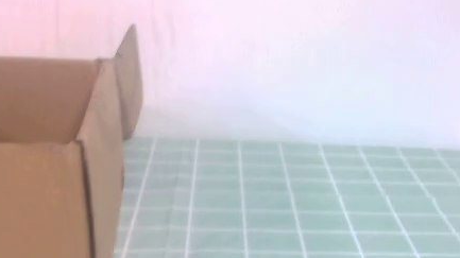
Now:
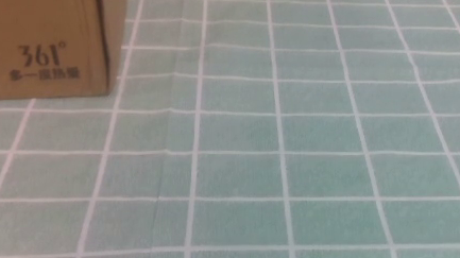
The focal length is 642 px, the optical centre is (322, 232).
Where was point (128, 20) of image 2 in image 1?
[116, 251]
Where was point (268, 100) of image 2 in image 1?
out of view
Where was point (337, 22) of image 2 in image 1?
[307, 249]
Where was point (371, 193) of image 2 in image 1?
out of view
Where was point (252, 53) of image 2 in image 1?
out of view
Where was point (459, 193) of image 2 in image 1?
out of view
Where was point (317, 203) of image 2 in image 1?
out of view
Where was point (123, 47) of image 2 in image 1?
out of view
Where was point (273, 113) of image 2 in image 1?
out of view
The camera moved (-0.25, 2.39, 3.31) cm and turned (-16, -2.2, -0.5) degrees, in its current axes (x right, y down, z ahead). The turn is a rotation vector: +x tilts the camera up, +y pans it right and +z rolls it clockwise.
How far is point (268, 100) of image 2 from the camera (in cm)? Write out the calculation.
Match in image 1: out of view, so can't triangulate
Estimated depth ≈ 40.5 cm
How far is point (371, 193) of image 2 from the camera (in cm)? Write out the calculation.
Match in image 1: out of view, so can't triangulate
Estimated depth ≈ 34.7 cm
